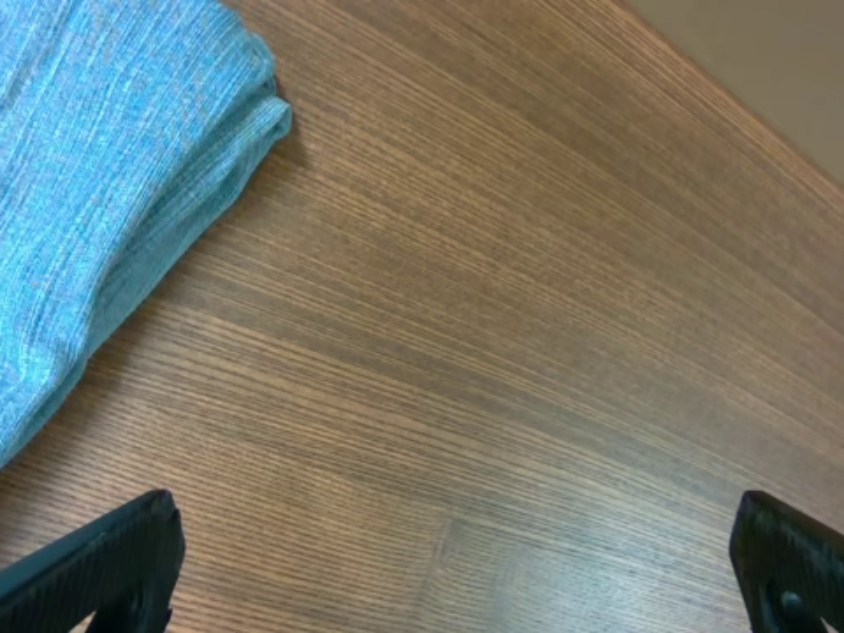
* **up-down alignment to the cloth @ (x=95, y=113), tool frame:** Up: 0.05 metres.
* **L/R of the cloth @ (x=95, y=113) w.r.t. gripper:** Left.
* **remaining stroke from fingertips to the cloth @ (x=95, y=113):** 0.11 metres.
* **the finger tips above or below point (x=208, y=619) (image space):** Above.
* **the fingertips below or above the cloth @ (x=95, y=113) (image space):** Below.
